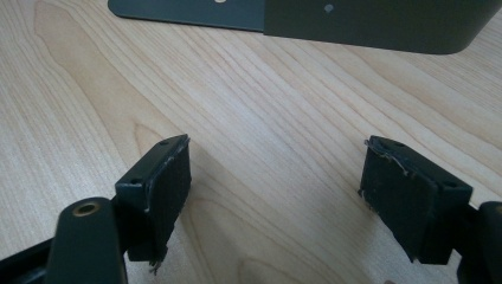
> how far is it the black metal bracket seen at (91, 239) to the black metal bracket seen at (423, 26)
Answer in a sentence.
They're about 0.167 m apart.
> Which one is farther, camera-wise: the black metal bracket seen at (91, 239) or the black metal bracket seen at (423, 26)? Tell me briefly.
The black metal bracket seen at (423, 26), by depth.
